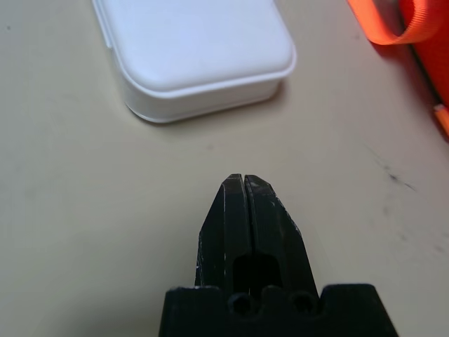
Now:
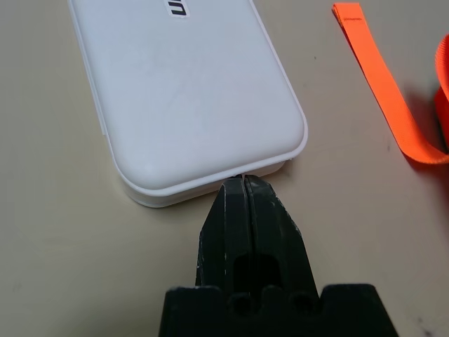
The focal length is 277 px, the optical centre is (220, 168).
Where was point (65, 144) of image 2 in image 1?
[76, 23]
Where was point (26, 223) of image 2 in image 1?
[52, 81]
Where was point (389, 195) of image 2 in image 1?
[359, 77]
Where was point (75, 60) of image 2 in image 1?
out of view
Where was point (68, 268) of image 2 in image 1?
[93, 115]
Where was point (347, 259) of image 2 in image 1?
[326, 124]
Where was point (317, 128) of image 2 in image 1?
[294, 22]
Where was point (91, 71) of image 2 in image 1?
out of view
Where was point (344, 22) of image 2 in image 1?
out of view
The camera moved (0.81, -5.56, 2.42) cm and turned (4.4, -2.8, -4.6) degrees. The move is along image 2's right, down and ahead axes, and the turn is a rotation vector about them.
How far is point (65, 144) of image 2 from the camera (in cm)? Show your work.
Match in image 1: (76, 23)
Lens distortion: small
With the camera's turn undone = (76, 23) rotated by (-4.4, 2.8, 4.6) degrees = (108, 42)
Parallax in y = 42 - 144 = -102 px
Pixels from centre = 42 - 168 = -126 px
Depth = (focal length * move down - pixels from centre * move ahead) / parallax = (277 * (-5.56) - (-126) * 2.42) / (-102) = (-1540.12 - (-304.92)) / (-102) = -1235.2 / (-102) = 12.1 cm
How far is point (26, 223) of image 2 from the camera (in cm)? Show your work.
Match in image 1: (52, 81)
Lens distortion: small
With the camera's turn undone = (52, 81) rotated by (-4.4, 2.8, 4.6) degrees = (80, 94)
Parallax in y = 94 - 223 = -129 px
Pixels from centre = 94 - 168 = -74 px
Depth = (focal length * move down - pixels from centre * move ahead) / parallax = (277 * (-5.56) - (-74) * 2.42) / (-129) = (-1540.12 - (-179.08)) / (-129) = -1361.04 / (-129) = 10.6 cm
